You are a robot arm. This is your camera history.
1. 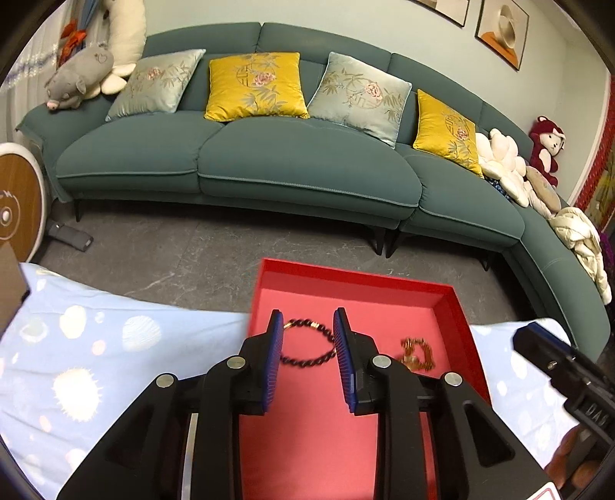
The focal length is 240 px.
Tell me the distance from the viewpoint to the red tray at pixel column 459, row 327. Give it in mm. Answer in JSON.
{"result_mm": 236}
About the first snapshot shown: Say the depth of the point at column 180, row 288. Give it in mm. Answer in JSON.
{"result_mm": 675}
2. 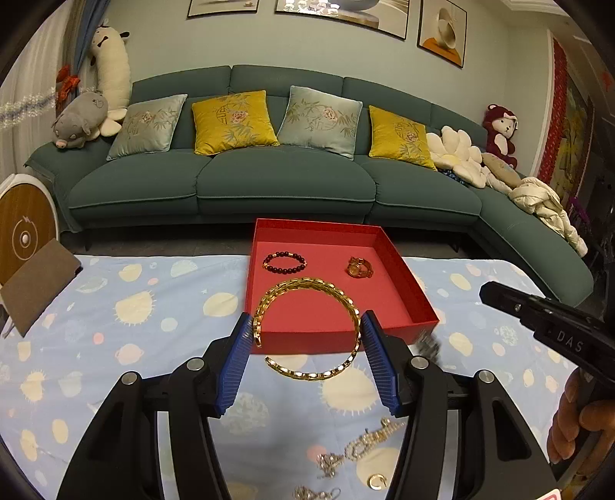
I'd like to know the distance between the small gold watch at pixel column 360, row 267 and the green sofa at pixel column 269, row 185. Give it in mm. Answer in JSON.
{"result_mm": 570}
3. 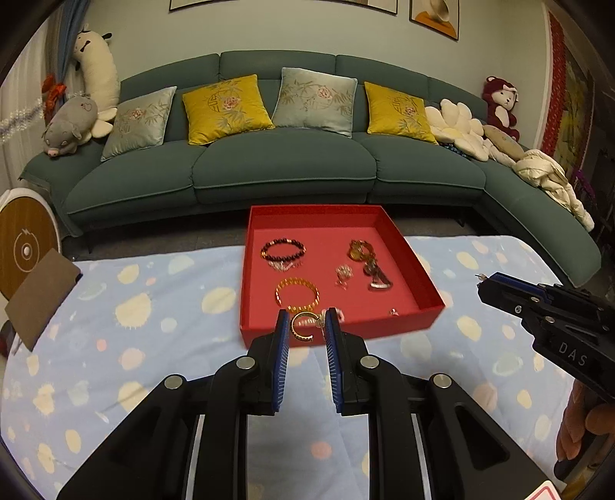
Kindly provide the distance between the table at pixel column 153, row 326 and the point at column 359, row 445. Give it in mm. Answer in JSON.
{"result_mm": 285}
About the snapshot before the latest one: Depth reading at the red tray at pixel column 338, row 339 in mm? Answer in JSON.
{"result_mm": 253}
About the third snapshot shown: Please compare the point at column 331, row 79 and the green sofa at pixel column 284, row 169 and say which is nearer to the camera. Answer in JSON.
{"result": "green sofa at pixel column 284, row 169"}
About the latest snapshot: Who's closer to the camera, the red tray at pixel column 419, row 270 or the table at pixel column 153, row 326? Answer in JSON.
{"result": "table"}
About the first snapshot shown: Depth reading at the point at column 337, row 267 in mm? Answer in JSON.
{"result_mm": 876}
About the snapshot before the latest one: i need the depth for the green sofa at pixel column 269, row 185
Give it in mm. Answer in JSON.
{"result_mm": 829}
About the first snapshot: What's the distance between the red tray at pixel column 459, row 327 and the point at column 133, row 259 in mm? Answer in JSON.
{"result_mm": 940}
